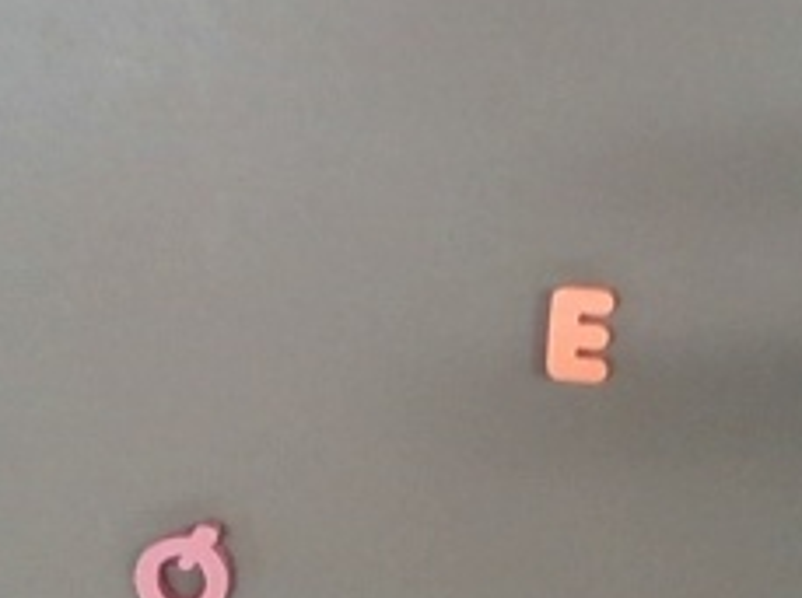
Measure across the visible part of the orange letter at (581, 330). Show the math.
Real size ~ 3.2 cm
Edges: (581, 288), (581, 382)
Apparent size = 382 - 288 = 94 px
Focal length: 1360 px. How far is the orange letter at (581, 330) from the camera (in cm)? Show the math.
Distance = focal length * real size / apparent size = 1360 * 3.2 / 94 = 46.3 cm
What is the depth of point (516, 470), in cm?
47.2
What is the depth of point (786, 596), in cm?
47.2
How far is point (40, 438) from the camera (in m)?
0.48
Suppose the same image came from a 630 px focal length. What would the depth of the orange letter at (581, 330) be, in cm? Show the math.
Distance = focal length * real size / apparent size = 630 * 3.2 / 94 = 21.4 cm
